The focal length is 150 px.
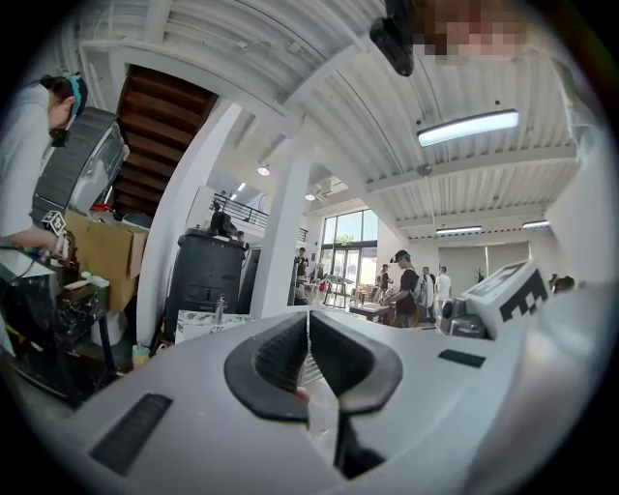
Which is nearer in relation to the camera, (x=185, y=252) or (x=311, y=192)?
(x=185, y=252)

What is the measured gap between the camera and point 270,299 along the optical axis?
1.003 m

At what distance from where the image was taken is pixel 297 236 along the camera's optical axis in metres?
1.211

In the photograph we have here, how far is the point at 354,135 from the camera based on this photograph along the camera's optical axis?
1.571 m

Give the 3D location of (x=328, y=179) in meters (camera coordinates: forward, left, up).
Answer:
(5.881, -0.903, 2.702)

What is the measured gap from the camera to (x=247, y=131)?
169.89 inches

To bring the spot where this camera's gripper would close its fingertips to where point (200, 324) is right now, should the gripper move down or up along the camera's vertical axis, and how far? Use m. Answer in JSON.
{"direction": "down", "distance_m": 0.383}

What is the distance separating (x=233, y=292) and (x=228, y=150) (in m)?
5.893

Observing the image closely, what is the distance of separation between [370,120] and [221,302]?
2.172m

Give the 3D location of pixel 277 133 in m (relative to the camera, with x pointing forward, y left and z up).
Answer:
(4.455, 1.073, 3.902)

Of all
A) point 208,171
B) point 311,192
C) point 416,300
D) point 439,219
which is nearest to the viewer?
point 416,300

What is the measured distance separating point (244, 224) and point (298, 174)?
5247 mm

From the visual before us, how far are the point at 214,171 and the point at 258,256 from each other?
5.252 metres

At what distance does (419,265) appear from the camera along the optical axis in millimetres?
4370

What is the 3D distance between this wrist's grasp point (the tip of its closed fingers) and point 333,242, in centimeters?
665.0

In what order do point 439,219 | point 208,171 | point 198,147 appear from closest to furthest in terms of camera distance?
point 198,147
point 208,171
point 439,219

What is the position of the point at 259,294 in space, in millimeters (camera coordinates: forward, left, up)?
(1054, 364, -398)

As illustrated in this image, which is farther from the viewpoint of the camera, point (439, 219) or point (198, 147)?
point (439, 219)

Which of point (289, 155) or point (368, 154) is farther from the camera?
point (368, 154)

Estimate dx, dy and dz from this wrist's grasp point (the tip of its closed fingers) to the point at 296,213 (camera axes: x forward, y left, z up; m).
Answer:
(1.108, 0.099, 0.304)

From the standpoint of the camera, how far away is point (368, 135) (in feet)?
4.977

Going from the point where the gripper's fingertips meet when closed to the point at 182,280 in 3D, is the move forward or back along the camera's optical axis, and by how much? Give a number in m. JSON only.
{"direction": "forward", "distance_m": 0.745}

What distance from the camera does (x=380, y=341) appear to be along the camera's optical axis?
0.196ft

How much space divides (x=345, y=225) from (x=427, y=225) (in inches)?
146.19

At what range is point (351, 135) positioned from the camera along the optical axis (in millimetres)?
1576

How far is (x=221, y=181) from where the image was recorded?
198.74 inches

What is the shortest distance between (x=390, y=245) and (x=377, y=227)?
2.944 ft
